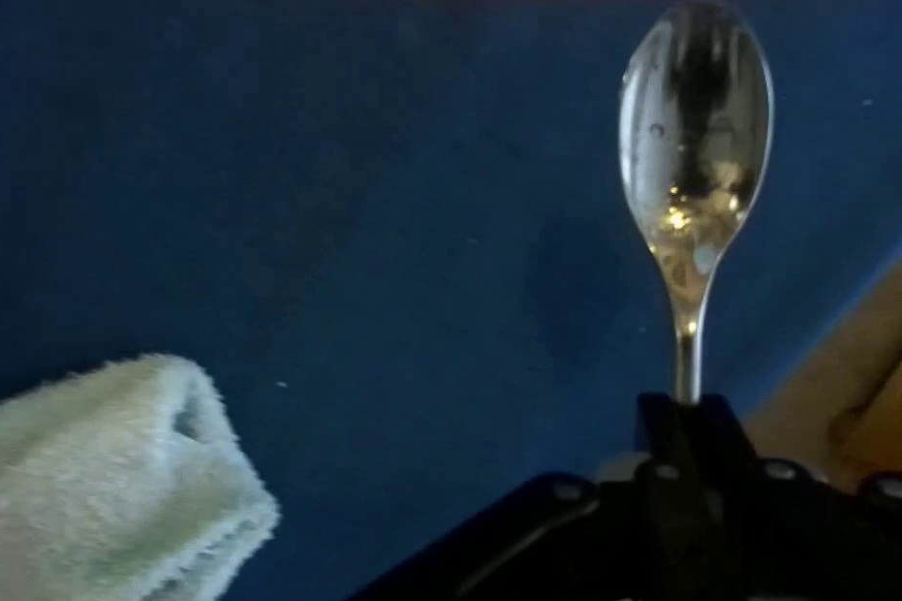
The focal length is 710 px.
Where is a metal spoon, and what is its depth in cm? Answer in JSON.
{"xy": [697, 126], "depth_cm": 15.9}
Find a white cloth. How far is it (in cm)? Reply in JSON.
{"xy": [107, 504], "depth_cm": 22.8}
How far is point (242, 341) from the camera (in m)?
0.26
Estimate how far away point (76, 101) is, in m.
0.22
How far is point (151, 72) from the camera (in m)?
0.22
